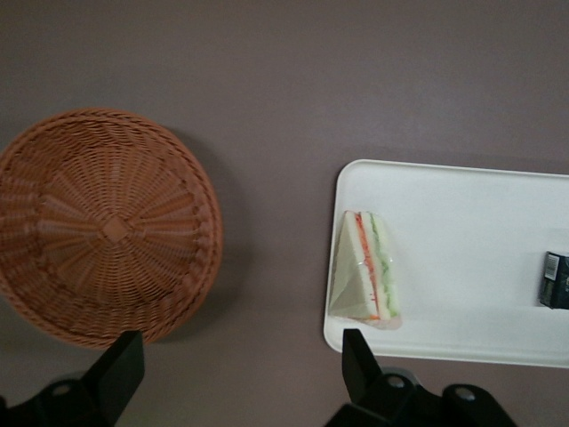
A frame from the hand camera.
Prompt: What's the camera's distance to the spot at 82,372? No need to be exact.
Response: 49 cm.

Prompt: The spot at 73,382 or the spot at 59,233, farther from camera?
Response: The spot at 59,233.

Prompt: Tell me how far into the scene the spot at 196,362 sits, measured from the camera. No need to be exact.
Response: 49 cm.

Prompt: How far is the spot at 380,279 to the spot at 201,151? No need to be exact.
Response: 28 cm.

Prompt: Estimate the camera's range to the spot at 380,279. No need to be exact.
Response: 40 cm.

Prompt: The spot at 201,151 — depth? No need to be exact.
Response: 45 cm.

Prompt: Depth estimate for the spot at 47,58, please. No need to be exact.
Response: 44 cm.

